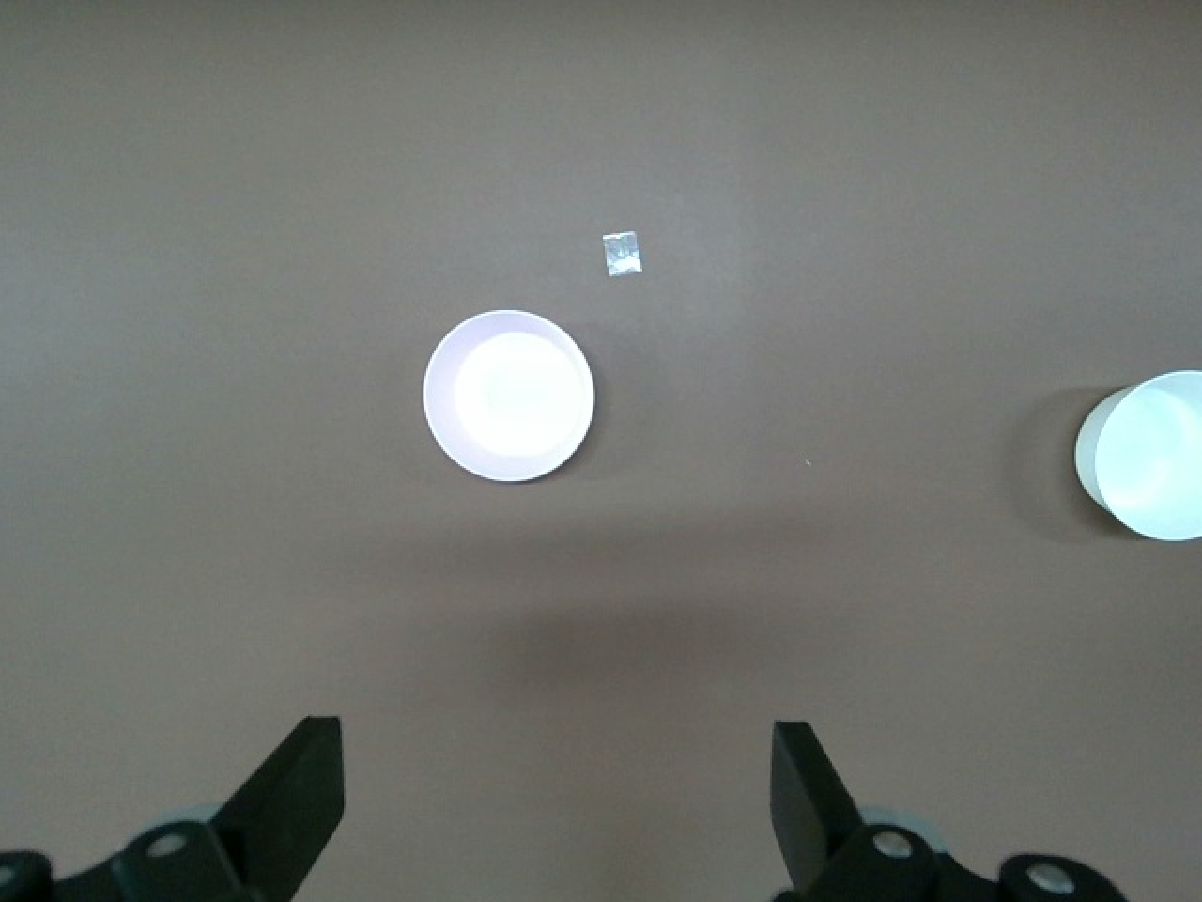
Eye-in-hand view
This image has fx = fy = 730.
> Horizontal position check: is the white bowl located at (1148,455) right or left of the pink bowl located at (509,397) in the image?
Right.
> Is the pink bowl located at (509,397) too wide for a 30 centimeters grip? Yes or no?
No.
